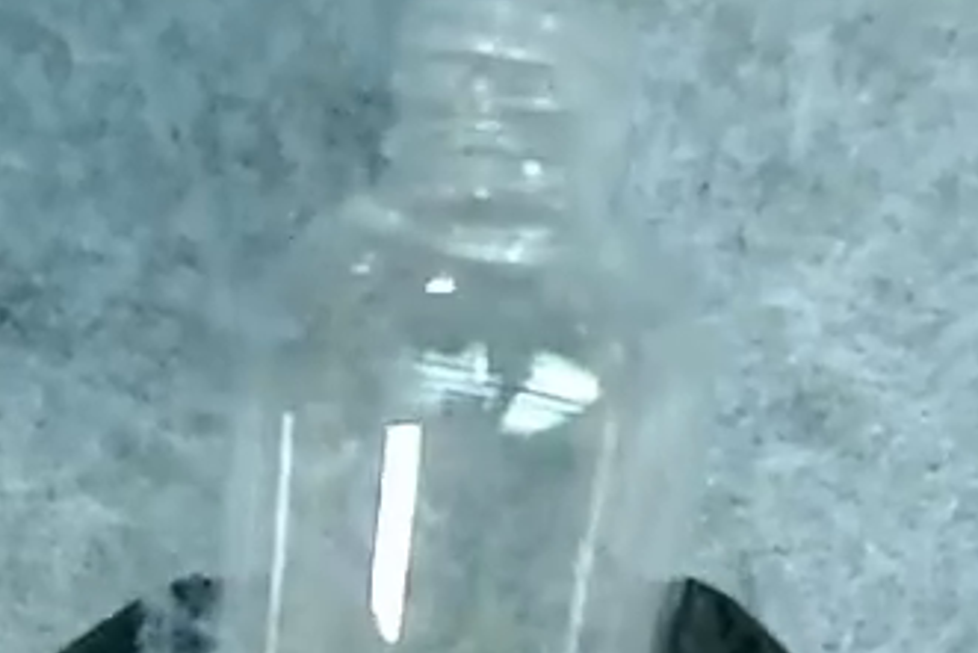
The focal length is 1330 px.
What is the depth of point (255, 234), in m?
0.12
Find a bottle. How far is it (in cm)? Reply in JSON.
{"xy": [462, 483], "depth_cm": 12.6}
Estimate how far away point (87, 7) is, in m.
0.12
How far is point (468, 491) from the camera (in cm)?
12.7
